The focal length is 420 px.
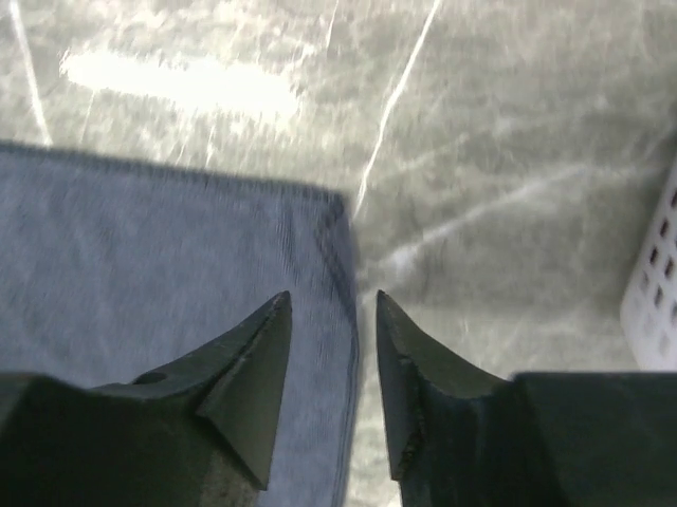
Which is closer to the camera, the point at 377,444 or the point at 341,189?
the point at 341,189

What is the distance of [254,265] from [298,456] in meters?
0.107

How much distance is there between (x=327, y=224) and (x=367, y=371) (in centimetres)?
7.3

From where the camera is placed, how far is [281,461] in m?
0.215

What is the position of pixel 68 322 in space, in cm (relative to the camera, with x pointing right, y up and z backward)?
(-13.4, -3.4, -19.7)

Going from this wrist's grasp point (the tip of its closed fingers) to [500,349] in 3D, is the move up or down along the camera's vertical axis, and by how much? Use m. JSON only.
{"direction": "down", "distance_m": 0.026}

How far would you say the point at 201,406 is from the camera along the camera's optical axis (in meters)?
0.062

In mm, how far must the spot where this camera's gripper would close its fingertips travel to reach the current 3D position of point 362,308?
38

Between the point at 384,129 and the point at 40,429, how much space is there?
0.146 meters

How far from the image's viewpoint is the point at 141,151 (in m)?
0.169

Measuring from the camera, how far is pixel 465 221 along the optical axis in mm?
169

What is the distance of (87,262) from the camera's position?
18.6 cm

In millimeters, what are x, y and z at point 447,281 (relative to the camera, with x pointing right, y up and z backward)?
(43, -13, -178)

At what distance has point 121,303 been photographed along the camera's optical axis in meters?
0.192

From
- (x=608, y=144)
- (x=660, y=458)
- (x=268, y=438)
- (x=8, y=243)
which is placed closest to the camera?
(x=660, y=458)

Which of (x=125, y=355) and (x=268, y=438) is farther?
(x=125, y=355)

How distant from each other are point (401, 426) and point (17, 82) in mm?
193

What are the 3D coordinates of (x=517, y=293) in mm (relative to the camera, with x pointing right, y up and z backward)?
(73, -18, -178)

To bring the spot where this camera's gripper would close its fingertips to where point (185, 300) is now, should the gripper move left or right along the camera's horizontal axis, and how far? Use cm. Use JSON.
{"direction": "left", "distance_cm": 6.8}

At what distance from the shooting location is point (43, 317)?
197 mm

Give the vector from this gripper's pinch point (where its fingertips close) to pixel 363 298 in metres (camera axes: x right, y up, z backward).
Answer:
(0.013, -0.002, -0.034)

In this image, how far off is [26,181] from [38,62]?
0.161ft

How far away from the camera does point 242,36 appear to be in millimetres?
153

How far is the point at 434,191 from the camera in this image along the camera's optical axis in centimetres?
16.7

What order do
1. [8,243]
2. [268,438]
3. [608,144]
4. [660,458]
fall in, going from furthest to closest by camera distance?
[8,243] → [608,144] → [268,438] → [660,458]

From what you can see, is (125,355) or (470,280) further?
(125,355)

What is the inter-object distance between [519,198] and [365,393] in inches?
4.45
